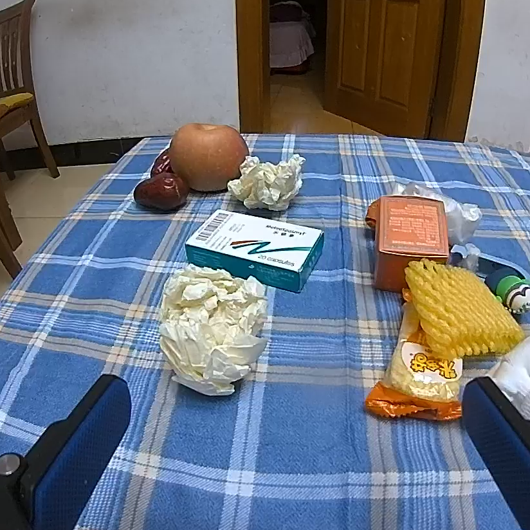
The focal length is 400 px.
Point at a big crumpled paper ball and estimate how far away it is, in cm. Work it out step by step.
Pixel: (213, 328)
Edges: (159, 323), (266, 342)
Size in the image = √((266 - 159)² + (342 - 323)²) = 109 px
Actual size ≈ 5.5 cm
Distance = focal length · actual size / size in the image = 400 · 5.5 / 109 = 20.2 cm
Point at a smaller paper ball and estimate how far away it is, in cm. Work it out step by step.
Pixel: (267, 182)
Edges: (236, 178), (301, 184)
Size in the image = √((301 - 236)² + (184 - 178)²) = 65 px
Actual size ≈ 5.5 cm
Distance = focal length · actual size / size in the image = 400 · 5.5 / 65 = 33.8 cm
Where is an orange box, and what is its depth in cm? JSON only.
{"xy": [409, 242], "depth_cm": 23.6}
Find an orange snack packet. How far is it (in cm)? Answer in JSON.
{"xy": [417, 377], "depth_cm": 18.6}
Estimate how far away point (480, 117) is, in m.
1.503
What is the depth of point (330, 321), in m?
0.245
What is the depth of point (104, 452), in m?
0.086
